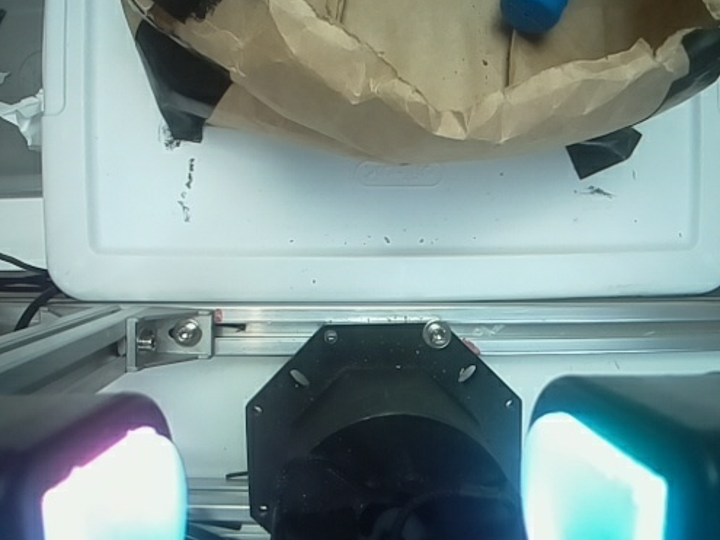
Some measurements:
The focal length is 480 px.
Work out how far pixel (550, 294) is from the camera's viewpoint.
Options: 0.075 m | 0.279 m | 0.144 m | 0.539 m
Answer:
0.279 m
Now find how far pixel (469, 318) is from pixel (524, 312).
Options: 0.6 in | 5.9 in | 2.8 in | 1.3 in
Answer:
1.3 in
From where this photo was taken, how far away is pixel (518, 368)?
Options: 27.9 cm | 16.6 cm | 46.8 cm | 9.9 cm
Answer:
27.9 cm
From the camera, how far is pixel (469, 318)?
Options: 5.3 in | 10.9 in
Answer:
10.9 in
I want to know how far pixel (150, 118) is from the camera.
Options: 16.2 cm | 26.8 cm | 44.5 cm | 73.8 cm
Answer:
26.8 cm
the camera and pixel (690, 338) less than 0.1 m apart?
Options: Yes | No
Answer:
No
